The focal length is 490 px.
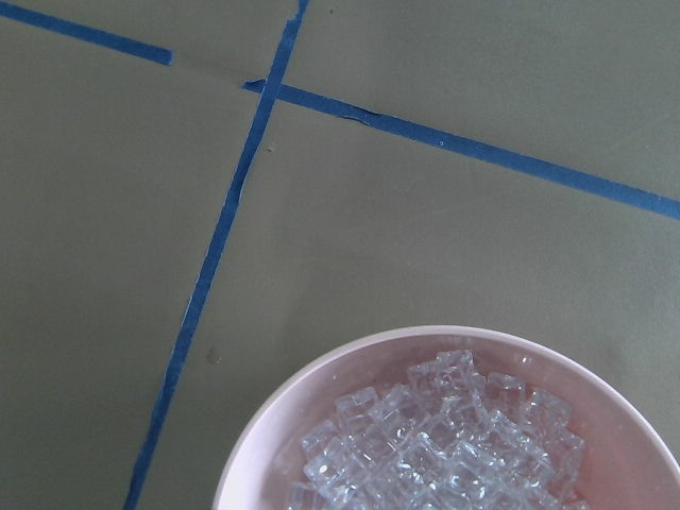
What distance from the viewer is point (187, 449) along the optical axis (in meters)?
0.316

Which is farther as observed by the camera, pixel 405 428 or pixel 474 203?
pixel 474 203

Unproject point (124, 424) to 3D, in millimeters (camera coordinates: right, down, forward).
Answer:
(-142, 112, 322)

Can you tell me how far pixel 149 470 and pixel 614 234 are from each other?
1.064ft

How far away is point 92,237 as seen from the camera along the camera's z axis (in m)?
0.328

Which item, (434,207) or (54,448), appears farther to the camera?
(54,448)

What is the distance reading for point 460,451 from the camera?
250mm

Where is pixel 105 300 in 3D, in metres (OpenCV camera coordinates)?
(-0.156, 0.031, 0.326)

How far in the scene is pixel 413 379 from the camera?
0.862ft

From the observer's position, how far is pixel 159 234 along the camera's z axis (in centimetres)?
32.3

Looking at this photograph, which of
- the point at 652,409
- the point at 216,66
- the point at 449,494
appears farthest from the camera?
the point at 216,66

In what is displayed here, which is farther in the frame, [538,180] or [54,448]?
[54,448]

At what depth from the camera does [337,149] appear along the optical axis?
30.9 centimetres

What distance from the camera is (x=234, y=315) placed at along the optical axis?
0.315m

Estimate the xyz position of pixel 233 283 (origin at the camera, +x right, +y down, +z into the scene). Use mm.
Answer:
(-69, 19, 315)

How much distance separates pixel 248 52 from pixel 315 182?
0.315 feet

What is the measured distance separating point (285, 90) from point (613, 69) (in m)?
0.199

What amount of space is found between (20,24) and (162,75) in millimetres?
114

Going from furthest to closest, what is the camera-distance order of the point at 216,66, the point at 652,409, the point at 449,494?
the point at 216,66 → the point at 652,409 → the point at 449,494

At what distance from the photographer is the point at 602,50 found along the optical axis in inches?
11.46

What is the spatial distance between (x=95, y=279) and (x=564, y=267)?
0.299 m

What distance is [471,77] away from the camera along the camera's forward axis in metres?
0.300

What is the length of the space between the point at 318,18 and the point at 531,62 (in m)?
0.135
